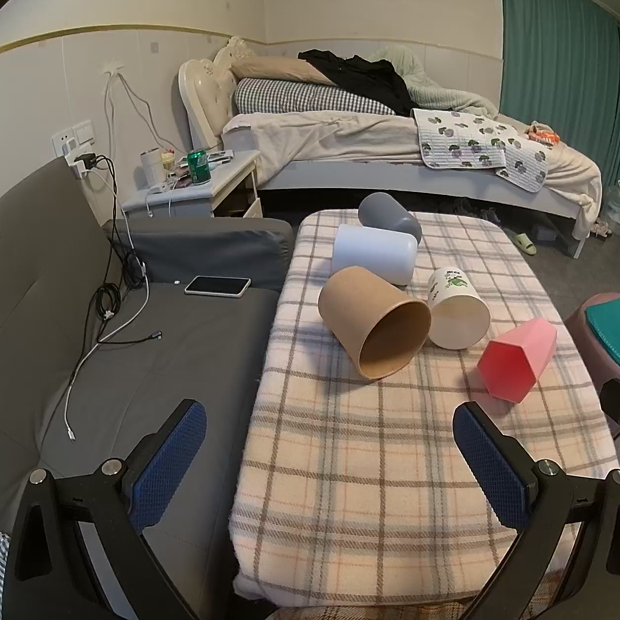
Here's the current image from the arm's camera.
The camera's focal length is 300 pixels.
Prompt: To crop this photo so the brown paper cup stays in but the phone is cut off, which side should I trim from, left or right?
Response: left

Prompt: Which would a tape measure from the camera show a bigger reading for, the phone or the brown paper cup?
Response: the phone

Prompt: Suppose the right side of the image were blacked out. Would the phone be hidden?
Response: no

